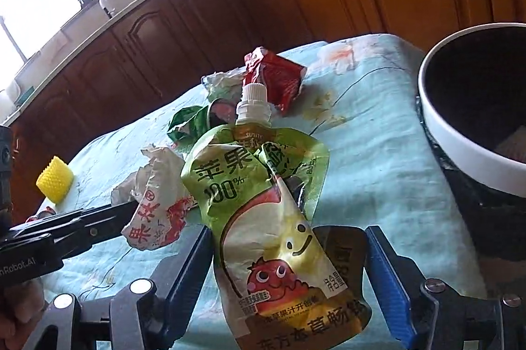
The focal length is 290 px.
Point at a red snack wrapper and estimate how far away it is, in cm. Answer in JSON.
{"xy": [280, 74], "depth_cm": 30.1}
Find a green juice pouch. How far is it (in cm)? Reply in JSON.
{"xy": [288, 304], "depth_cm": 8.8}
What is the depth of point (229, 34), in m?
1.511
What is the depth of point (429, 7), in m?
0.623
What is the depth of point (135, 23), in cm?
124.4
